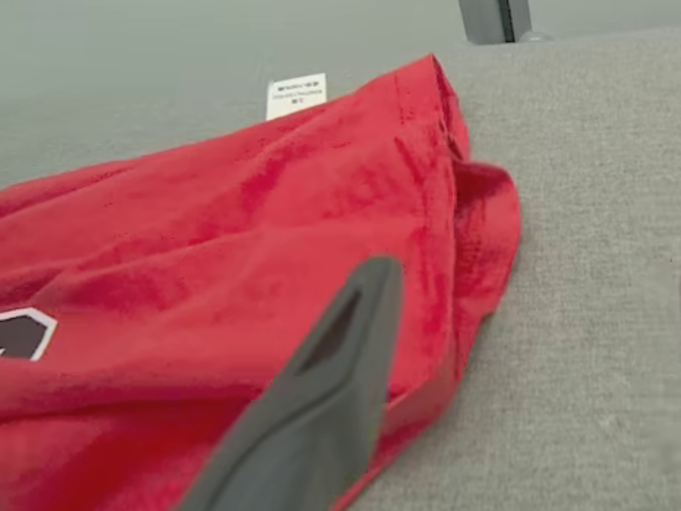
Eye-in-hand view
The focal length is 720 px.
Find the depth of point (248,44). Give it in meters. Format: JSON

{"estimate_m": 0.740}

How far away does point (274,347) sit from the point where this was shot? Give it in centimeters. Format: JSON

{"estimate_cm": 18.0}

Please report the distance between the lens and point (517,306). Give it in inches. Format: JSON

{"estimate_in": 7.9}

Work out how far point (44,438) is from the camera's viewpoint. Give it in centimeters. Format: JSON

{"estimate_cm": 18.2}

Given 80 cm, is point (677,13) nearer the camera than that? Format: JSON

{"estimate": true}

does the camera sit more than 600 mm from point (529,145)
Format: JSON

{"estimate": false}

